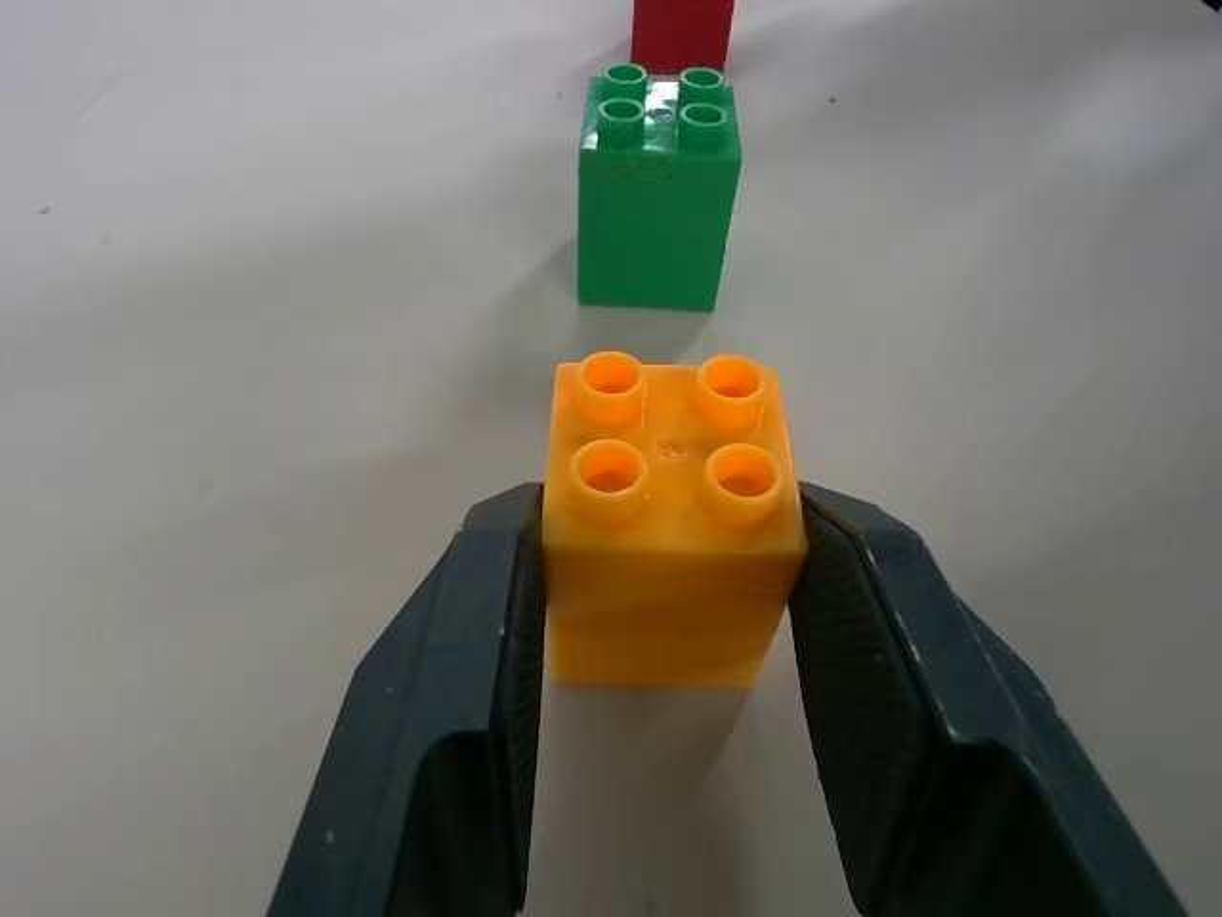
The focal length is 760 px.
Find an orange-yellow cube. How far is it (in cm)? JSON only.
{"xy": [671, 518], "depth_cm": 8.9}
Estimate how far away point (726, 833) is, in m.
0.10
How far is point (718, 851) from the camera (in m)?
0.09
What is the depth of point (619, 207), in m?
0.16
